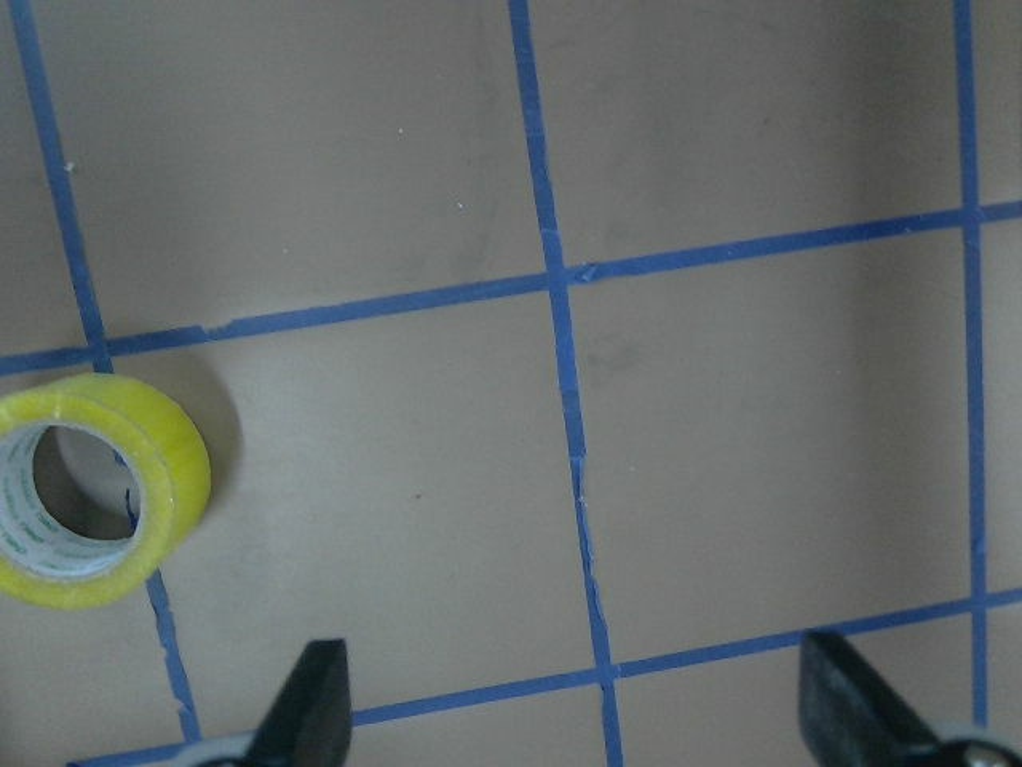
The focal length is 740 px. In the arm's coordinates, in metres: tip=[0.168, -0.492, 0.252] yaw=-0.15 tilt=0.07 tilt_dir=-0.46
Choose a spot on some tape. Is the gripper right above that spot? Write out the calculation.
Tape: at (61, 568)
Where the gripper would land: (506, 436)
Error right in the picture ≈ -0.228 m
Error up in the picture ≈ -0.056 m
Picture right, in the arm's axes = (cos(yaw), sin(yaw)) = (cos(-0.15), sin(-0.15)) = (0.989, -0.149)
Picture up, in the arm's axes = (-sin(yaw), cos(yaw)) = (0.149, 0.989)
Move = error right × picture right + error up × picture up = -0.228 × (0.989, -0.149) + (-0.056) × (0.149, 0.989) = (-0.234, -0.021) m
Target = tip + move = (0.168, -0.492) + (-0.234, -0.021) = (-0.066, -0.513) m
Distance to move = √((-0.234)² + (-0.021)²) = 0.235 m
Lined up (within 0.02 m)? 0.235 ≥ 0.02, so no
